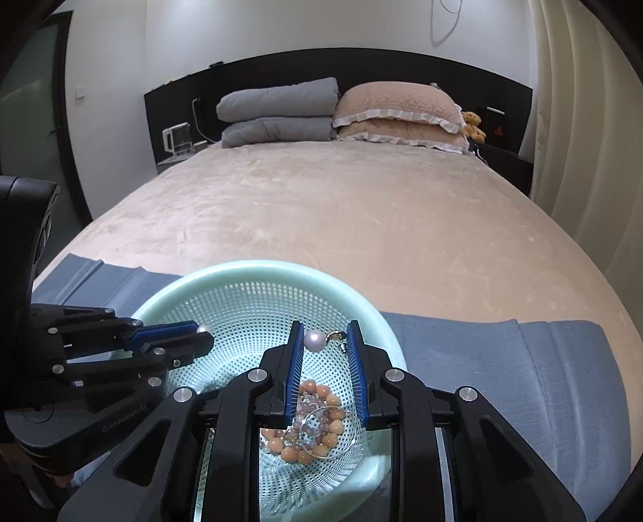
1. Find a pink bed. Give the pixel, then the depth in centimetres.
column 342, row 209, 45.0 cm
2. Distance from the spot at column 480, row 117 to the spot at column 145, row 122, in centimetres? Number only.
258.0
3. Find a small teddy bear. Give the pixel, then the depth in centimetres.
column 473, row 127, 110.4 cm
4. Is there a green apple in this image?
no
